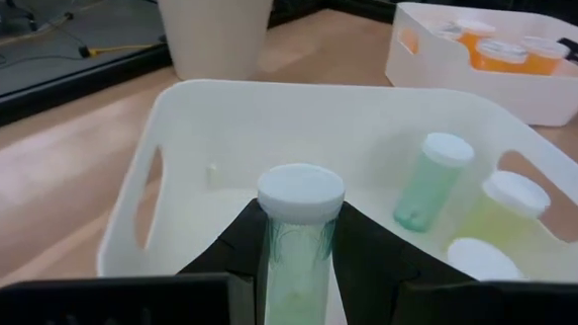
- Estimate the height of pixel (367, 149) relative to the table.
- around 4.0 cm
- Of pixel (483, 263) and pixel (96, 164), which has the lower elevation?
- pixel (96, 164)
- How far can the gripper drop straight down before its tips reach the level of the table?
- around 8.2 cm
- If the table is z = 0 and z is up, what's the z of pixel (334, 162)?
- around 2.8 cm
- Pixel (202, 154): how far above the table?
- around 3.5 cm
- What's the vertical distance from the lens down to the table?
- around 16.5 cm
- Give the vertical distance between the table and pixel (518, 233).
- around 4.8 cm
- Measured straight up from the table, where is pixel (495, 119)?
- around 7.6 cm
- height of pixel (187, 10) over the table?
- around 7.9 cm
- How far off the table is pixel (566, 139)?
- around 0.0 cm
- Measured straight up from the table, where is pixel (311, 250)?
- around 8.8 cm
